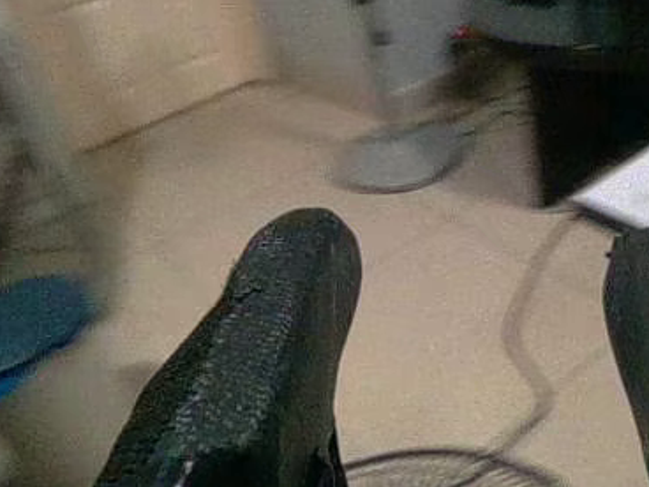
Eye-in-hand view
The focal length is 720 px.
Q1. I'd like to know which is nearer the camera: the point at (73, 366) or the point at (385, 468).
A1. the point at (385, 468)

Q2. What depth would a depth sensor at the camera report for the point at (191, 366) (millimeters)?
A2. approximately 67 mm

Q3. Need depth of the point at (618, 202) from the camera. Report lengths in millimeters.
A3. approximately 398 mm

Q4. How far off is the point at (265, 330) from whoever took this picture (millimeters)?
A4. approximately 69 mm

